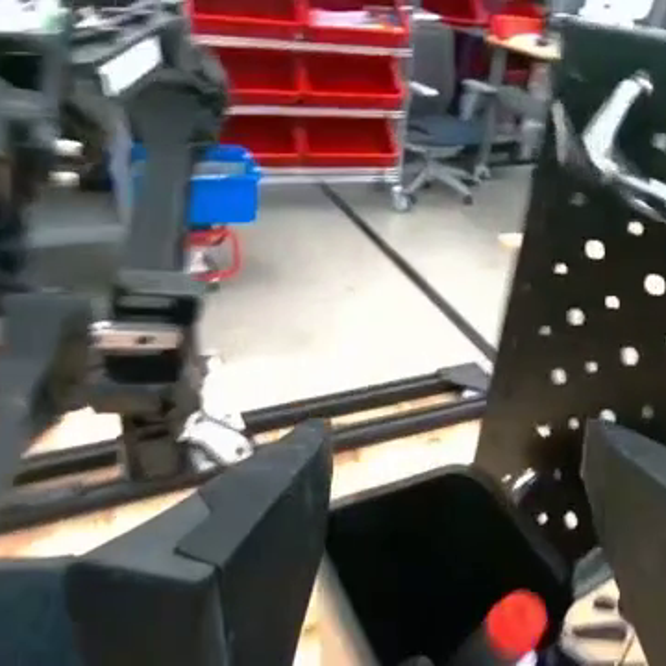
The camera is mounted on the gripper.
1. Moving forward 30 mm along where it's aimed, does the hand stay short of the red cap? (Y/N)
N.
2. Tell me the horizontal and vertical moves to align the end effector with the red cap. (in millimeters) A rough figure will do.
19 mm to the right and 64 mm down.
